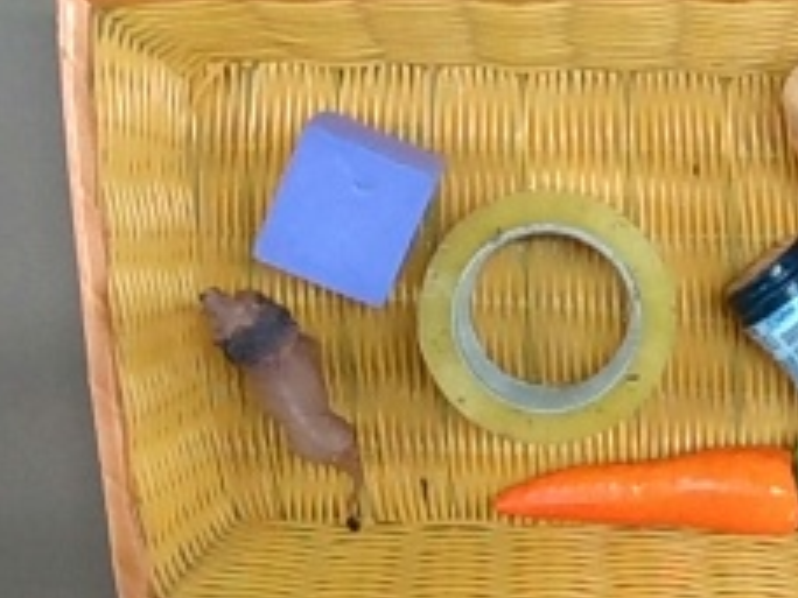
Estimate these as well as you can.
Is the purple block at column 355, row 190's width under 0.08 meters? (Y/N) Y
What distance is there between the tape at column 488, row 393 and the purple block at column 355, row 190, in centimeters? 10.6 centimeters
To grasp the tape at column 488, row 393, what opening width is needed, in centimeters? 11.2 centimeters
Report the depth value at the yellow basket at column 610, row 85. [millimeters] 614 millimeters
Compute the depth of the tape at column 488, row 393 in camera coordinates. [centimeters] 60.1 centimeters
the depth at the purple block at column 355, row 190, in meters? 0.566 meters
